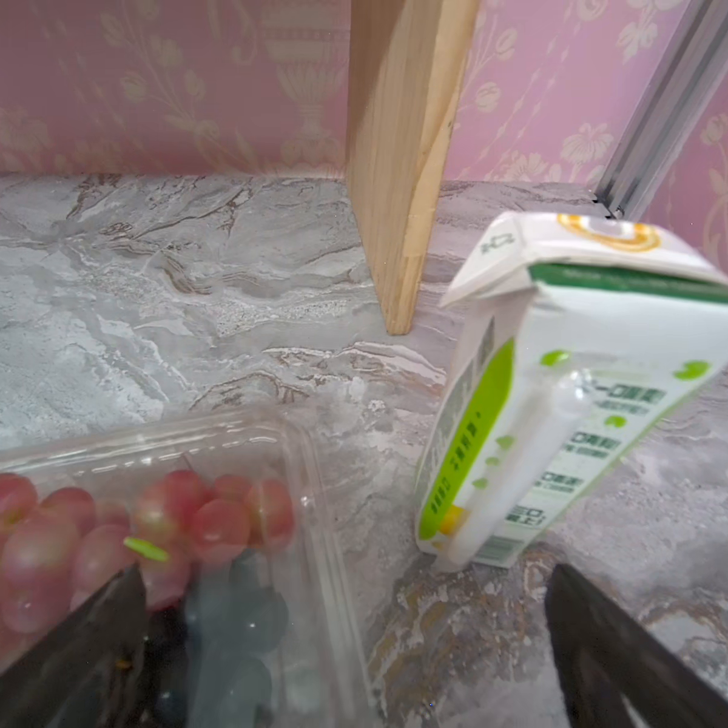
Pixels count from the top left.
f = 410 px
[INFO] pre-approach end effector alignment for the small milk carton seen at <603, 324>: 0.05 m right, 0.06 m up.
[INFO] finger alignment to the container seen at <316, 663>: 0.01 m left, 0.08 m down.
[INFO] estimated depth of the container seen at <316, 663>: 0.16 m.
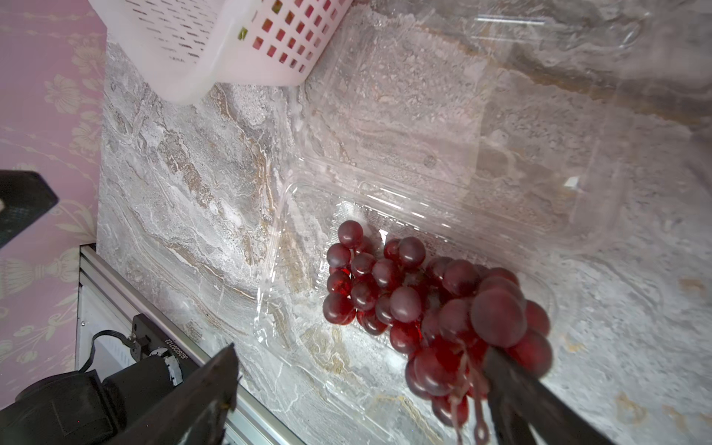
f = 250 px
[INFO] pre-approach end effector alignment for the container seen at <191, 43>: 0.12 m left, 0.11 m up.
[INFO] estimated depth of the container seen at <191, 43>: 0.18 m.
